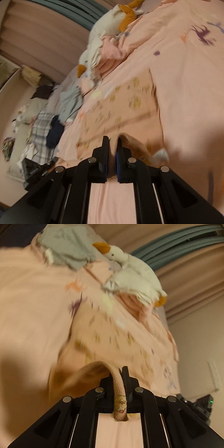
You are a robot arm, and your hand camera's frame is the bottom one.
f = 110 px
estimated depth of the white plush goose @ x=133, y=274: 50.2 centimeters
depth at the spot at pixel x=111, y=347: 30.7 centimeters
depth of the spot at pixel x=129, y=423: 20.1 centimeters
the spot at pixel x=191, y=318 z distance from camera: 136.3 centimeters
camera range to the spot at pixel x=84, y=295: 32.6 centimeters
